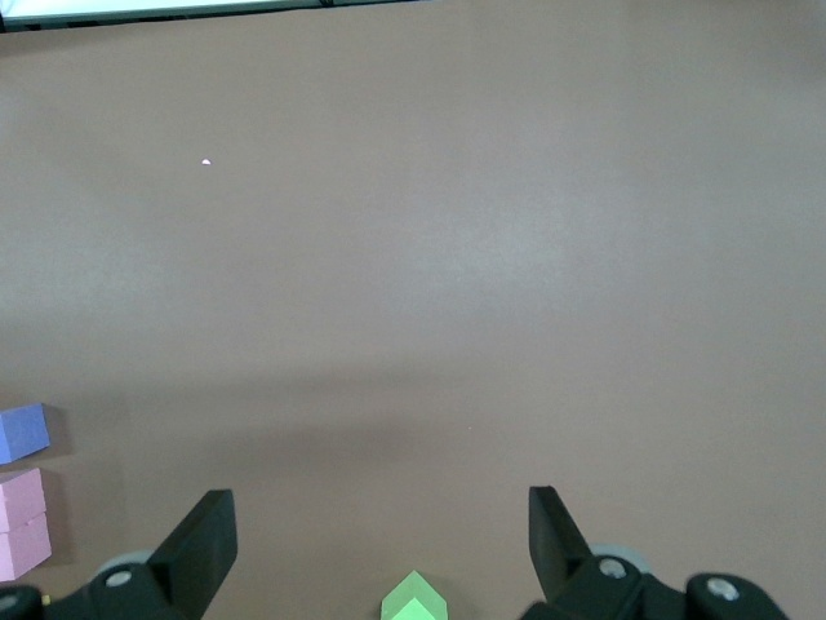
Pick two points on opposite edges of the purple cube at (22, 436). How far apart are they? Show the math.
Real size ≈ 6.2 cm
Edges: (17, 408), (26, 456)
Apparent size = sqrt((26 - 17)^2 + (456 - 408)^2) = 49 px
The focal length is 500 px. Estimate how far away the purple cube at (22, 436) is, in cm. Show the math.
Distance from the camera = focal length * real size / apparent size = 500 * 6.2 / 49 = 63.3 cm
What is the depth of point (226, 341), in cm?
64.8
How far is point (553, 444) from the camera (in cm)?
63.8
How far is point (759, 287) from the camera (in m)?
0.620
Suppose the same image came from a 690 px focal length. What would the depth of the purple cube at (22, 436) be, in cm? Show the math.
Distance from the camera = focal length * real size / apparent size = 690 * 6.2 / 49 = 87.3 cm
